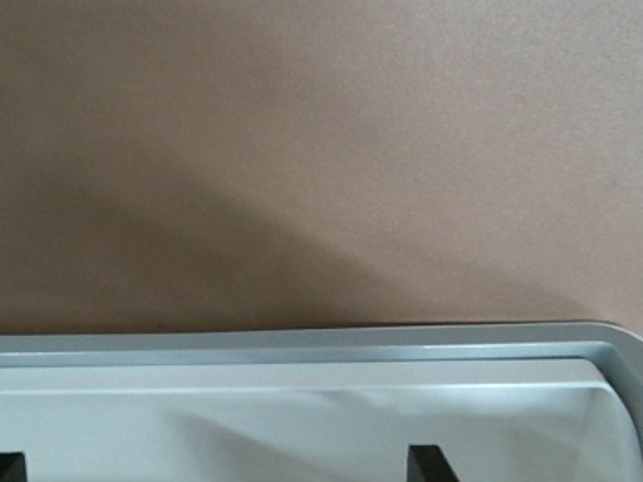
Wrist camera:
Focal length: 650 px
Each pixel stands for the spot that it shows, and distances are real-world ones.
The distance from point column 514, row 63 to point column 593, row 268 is 7 cm.
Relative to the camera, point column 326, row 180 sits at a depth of 18 cm.
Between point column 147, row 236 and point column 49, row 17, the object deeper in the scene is point column 147, row 236.
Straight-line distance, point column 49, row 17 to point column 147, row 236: 7 cm.
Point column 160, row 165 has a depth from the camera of 18 cm.
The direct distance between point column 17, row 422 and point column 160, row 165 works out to 9 cm.
